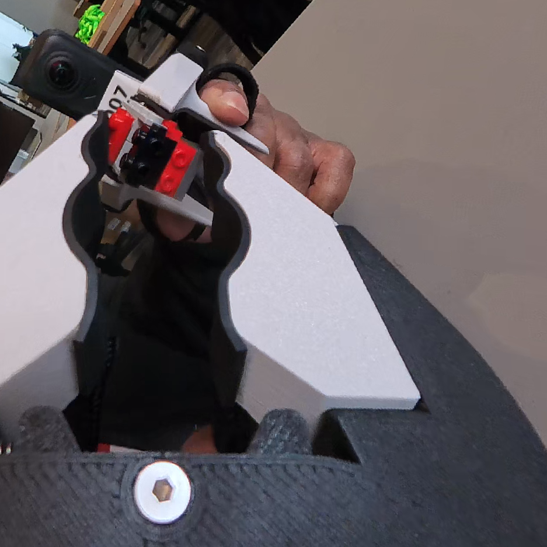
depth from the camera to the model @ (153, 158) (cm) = 13
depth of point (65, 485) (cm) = 5
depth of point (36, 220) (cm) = 8
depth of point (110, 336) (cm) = 34
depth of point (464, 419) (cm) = 8
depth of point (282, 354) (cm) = 8
